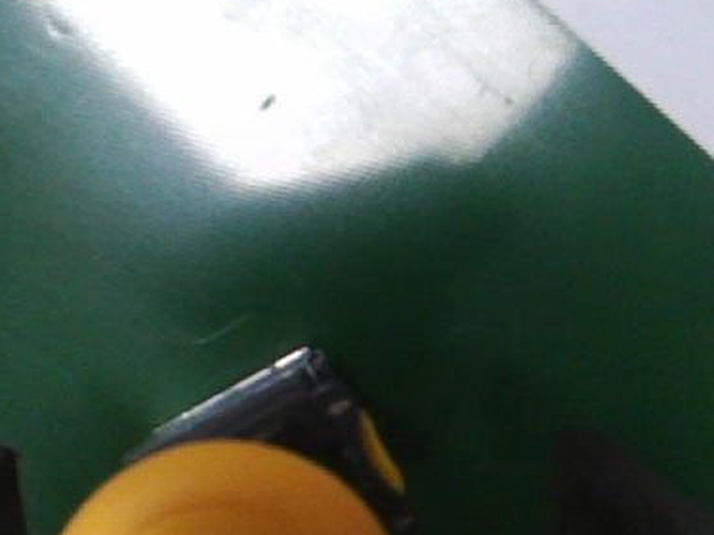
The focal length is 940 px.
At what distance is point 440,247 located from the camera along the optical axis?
165mm

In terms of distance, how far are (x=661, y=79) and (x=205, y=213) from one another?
13.1cm

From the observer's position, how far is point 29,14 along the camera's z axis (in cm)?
16.2

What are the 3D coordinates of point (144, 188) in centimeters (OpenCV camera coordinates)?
(-3.7, -1.4, 16.3)

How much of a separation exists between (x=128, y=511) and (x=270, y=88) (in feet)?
0.286

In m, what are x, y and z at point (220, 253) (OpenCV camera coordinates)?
(-0.024, -0.003, 0.163)

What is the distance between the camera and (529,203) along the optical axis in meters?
0.165

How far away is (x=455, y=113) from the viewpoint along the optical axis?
16.4cm

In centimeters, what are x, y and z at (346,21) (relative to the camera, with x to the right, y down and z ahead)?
(-0.2, -4.2, 16.3)

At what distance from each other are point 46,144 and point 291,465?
8.7 cm

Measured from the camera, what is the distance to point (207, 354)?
6.45 inches

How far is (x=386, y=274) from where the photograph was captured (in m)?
0.165

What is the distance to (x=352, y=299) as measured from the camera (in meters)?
0.165

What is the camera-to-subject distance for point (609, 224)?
16.5 centimetres

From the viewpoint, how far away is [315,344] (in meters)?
0.165

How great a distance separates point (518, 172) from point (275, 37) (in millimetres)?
48

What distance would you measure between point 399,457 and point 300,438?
29mm

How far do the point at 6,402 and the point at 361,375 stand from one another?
2.48 inches
